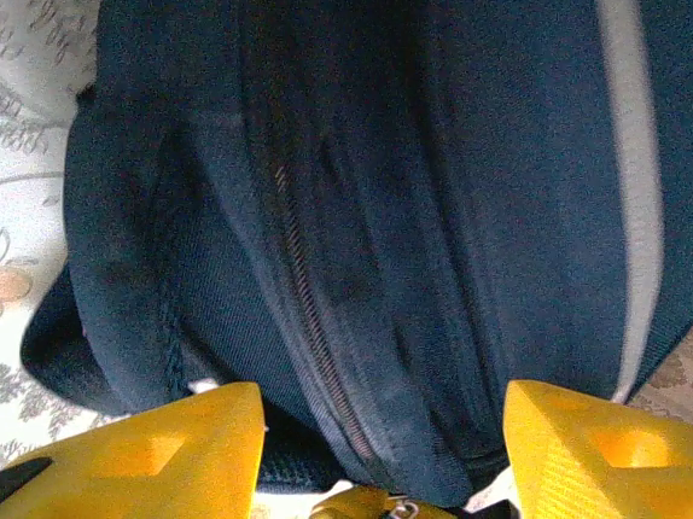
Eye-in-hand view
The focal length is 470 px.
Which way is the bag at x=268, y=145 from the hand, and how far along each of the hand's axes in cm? left by 2.8; up by 4.0; forward by 4.4
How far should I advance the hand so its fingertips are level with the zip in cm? 3.2
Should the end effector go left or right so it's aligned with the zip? left
